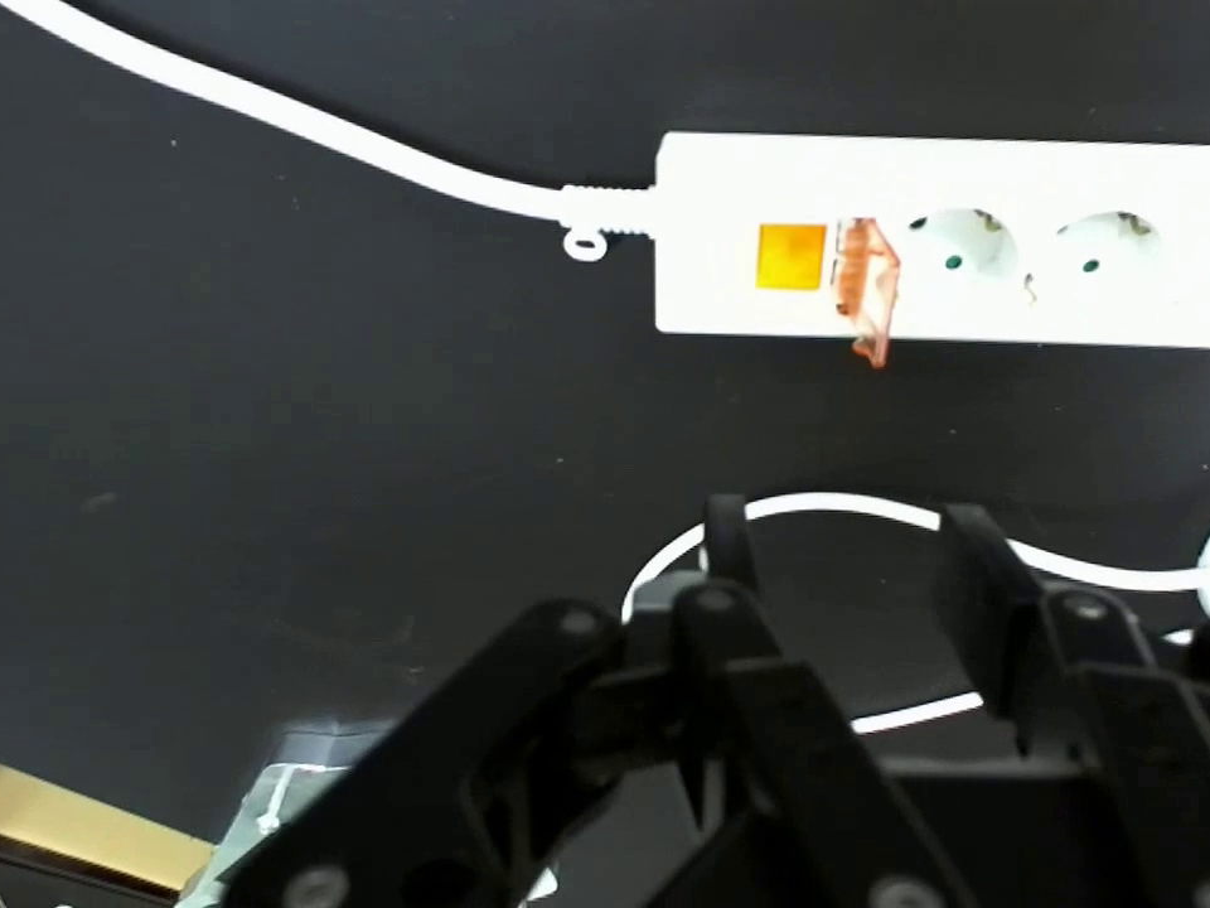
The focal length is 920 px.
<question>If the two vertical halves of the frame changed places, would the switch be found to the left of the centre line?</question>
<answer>Yes</answer>
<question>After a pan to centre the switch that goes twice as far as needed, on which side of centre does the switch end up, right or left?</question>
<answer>Left</answer>
